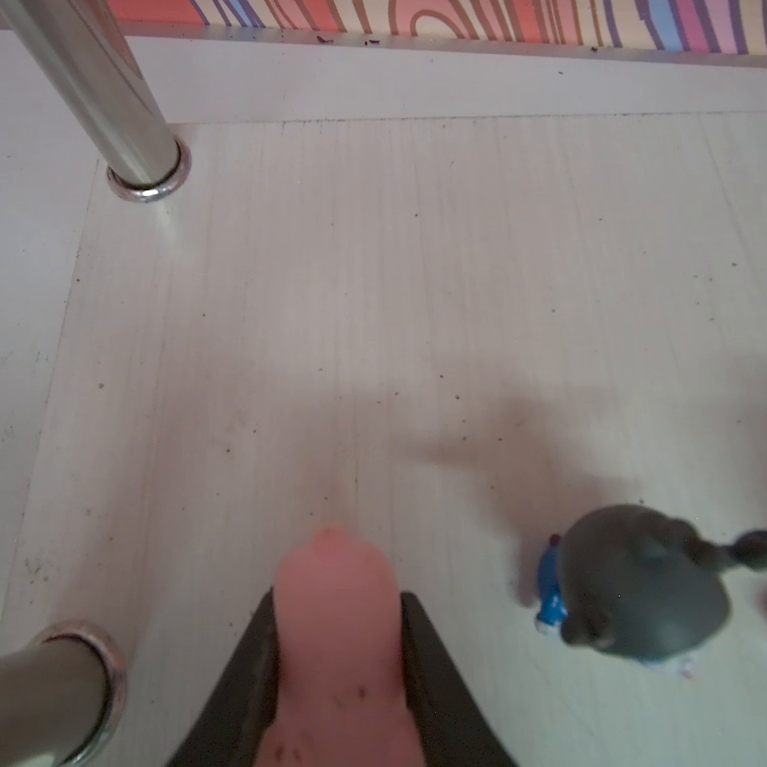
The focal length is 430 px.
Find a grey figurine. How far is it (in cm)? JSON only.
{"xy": [644, 585], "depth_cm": 7.9}
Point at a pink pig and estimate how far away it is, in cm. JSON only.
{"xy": [335, 636], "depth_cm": 8.2}
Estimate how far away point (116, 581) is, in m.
0.117
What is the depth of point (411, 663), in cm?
7.7
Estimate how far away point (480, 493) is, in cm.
12.3
